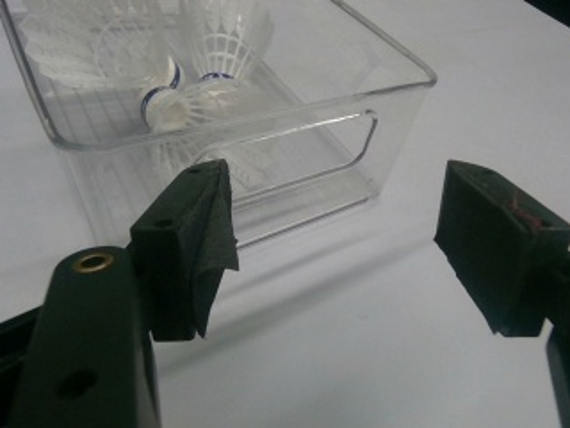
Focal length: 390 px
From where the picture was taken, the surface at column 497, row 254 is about 8.2 cm away.
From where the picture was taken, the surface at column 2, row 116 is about 22.5 cm away.
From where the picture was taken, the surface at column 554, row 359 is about 6.9 cm away.
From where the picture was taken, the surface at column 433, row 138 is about 28.5 cm away.
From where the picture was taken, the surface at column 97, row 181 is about 12.4 cm away.
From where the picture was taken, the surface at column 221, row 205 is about 10.0 cm away.
